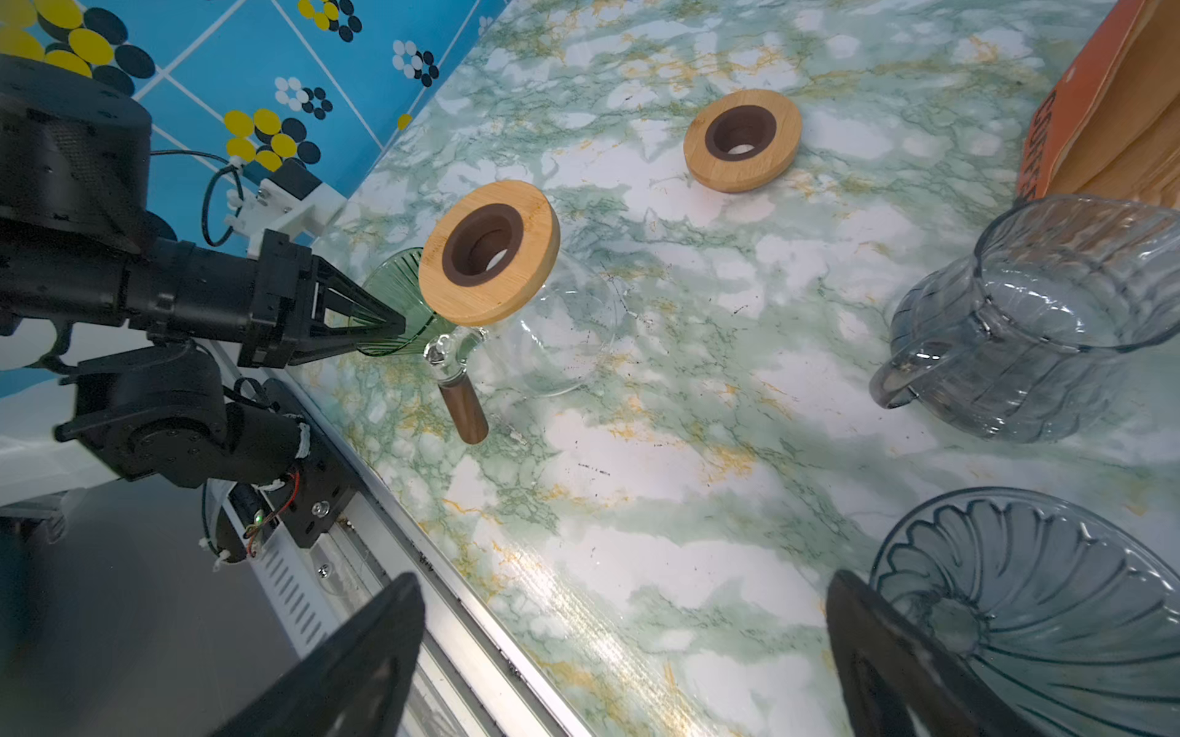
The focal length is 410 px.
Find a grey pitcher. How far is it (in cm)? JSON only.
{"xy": [1018, 331], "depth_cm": 18.2}
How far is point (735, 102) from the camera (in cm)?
37.4
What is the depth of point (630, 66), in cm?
48.3
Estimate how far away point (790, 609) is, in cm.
24.6
